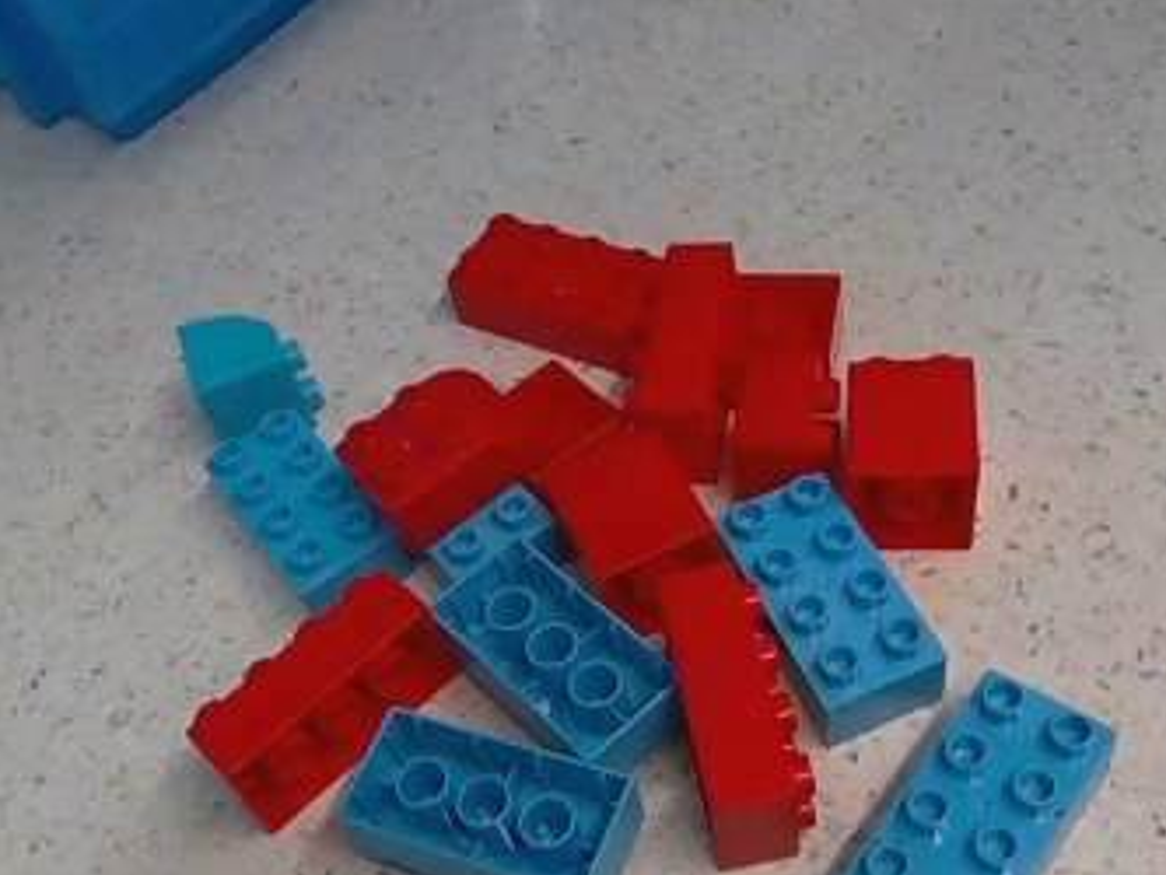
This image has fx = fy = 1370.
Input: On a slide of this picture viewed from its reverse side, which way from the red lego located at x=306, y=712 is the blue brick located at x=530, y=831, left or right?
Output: left
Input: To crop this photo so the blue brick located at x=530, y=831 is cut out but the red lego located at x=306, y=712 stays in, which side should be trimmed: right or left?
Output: right
